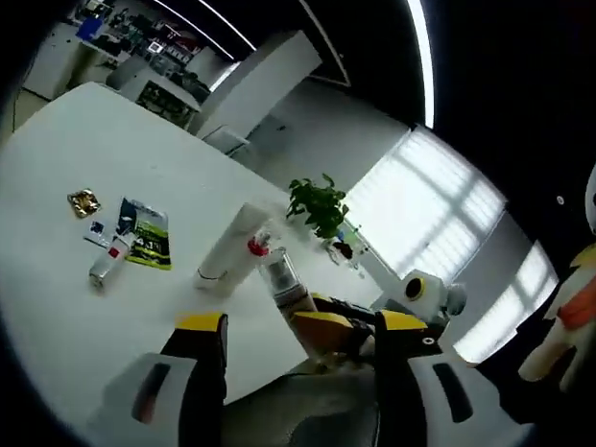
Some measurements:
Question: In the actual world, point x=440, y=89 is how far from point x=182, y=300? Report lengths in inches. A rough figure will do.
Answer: 114 in

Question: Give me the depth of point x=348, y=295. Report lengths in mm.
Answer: 927 mm

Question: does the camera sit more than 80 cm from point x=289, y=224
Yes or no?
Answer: yes

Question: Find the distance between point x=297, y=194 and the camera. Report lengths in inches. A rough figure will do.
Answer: 47 in

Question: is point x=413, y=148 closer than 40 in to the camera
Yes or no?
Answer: no

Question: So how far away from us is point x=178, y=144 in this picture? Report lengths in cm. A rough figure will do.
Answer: 73 cm

